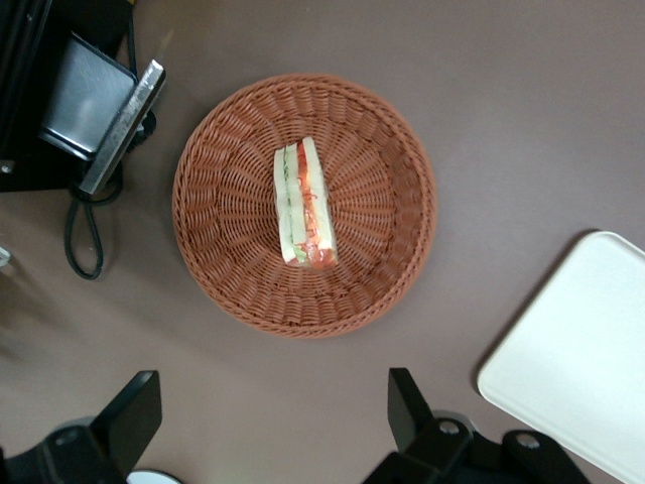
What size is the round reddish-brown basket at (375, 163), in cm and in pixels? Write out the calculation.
Actual span ≈ 29.0 cm
Edges: (304, 75), (304, 337)
Span in the image = 337 − 75 = 262 px
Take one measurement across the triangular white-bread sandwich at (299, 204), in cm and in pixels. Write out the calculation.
Actual span ≈ 5.1 cm
Edges: (276, 208), (326, 201)
Span in the image = √((326 − 276)² + (208 − 201)²) = 50 px
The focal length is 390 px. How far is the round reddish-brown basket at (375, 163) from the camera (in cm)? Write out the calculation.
Distance = focal length × actual span / span in the image = 390 × 29.0 / 262 = 43.2 cm
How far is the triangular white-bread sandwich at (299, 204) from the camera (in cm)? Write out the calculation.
Distance = focal length × actual span / span in the image = 390 × 5.1 / 50 = 39.8 cm
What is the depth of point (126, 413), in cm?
11.8
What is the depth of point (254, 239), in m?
0.481
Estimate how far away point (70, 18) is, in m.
0.387
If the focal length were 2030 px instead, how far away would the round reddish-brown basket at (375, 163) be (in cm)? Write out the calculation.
Distance = focal length × actual span / span in the image = 2030 × 29.0 / 262 = 224.7 cm
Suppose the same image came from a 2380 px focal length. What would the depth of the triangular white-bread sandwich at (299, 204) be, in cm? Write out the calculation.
Distance = focal length × actual span / span in the image = 2380 × 5.1 / 50 = 242.8 cm
